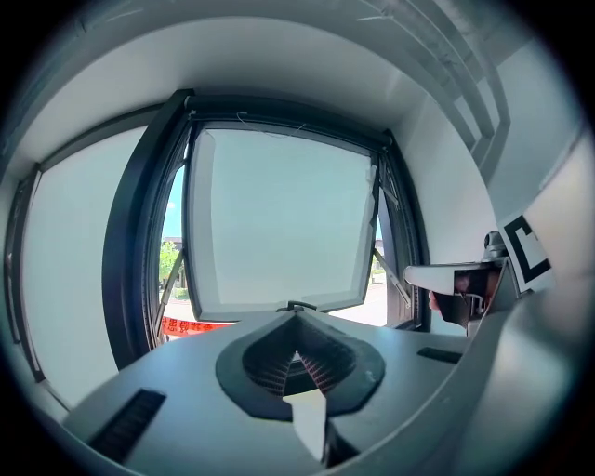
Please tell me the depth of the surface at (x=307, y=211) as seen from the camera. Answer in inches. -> 22 inches
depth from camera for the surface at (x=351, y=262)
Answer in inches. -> 26 inches
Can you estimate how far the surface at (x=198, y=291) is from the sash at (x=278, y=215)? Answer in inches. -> 18 inches
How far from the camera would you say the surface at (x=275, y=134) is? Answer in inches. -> 19 inches
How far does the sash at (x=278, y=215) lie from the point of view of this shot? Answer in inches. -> 21 inches
